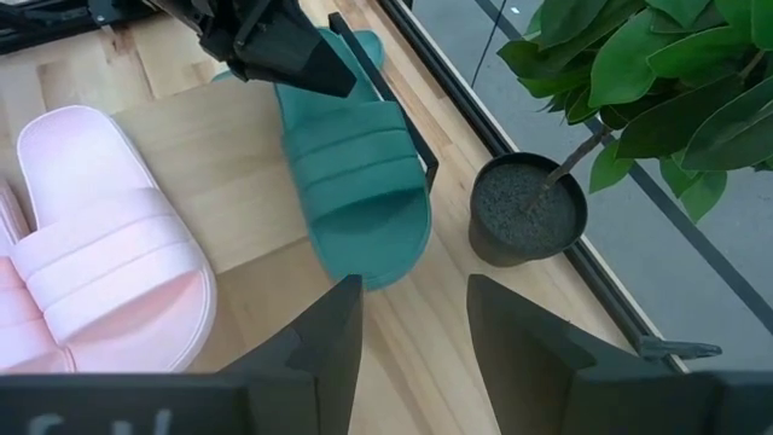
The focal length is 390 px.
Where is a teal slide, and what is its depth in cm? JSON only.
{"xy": [347, 144], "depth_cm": 29.4}
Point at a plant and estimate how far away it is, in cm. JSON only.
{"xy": [654, 64], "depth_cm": 13.6}
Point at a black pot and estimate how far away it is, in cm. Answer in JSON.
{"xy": [505, 249], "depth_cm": 40.3}
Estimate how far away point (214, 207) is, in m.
0.331
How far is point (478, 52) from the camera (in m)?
1.976
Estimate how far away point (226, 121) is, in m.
0.372
